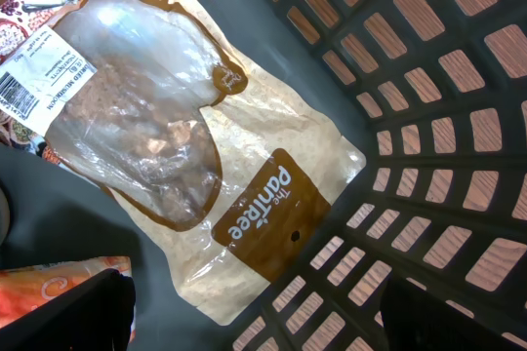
1. Does the white barcode label have a width larger than 3 cm?
[A] No [B] Yes
B
2. Relative to the orange packet, is the white barcode label up or down in the image?
[A] down [B] up
B
3. left or right: which way must the white barcode label shift to be centred horizontally in the frame?
[A] left [B] right
B
